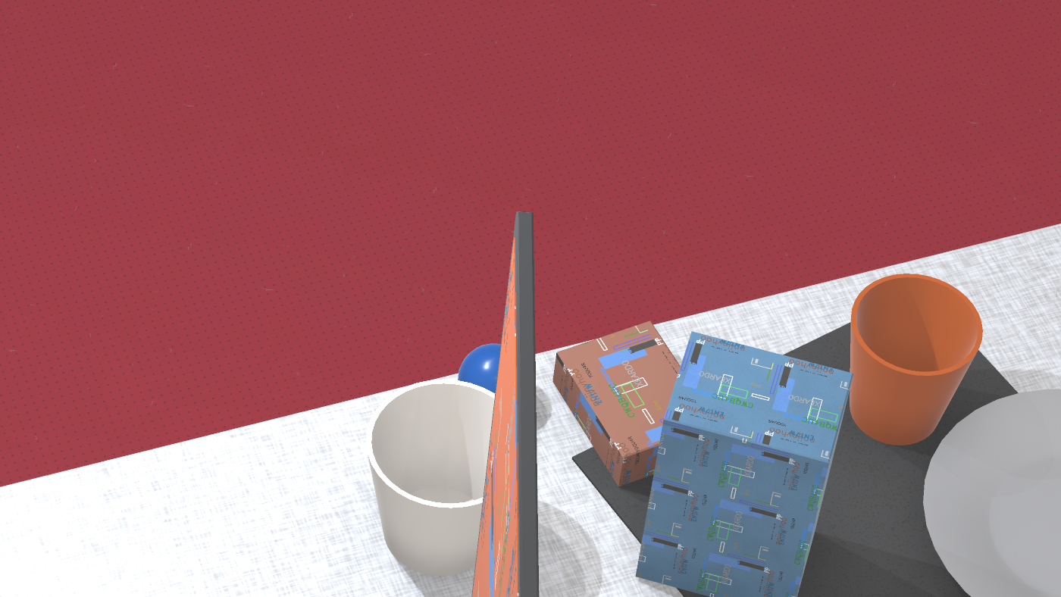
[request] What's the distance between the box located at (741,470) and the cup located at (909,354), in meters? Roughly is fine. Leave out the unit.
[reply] 0.2
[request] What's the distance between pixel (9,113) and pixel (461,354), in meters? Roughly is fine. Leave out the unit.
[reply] 0.5
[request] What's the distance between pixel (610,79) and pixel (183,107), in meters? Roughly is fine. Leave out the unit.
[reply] 0.4
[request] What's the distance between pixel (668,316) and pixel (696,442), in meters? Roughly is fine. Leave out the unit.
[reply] 1.3
